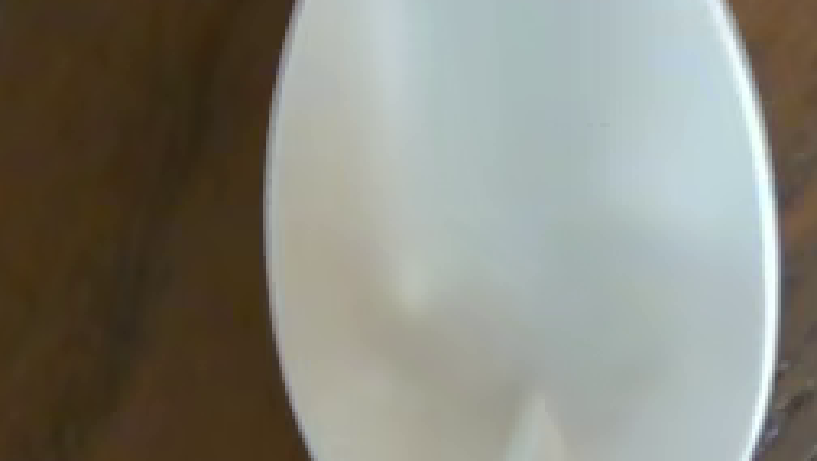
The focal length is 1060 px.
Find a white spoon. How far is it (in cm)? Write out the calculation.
Location: (520, 199)
Edge pixels: (286, 373), (769, 373)
Span in pixels = 769 - 286 = 483 px
Physical span ~ 3.9 cm
Depth = focal length * physical span / span in pixels = 1060 * 3.9 / 483 = 8.6 cm
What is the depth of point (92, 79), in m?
0.088
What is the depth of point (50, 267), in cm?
9.2
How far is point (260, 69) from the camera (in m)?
0.087
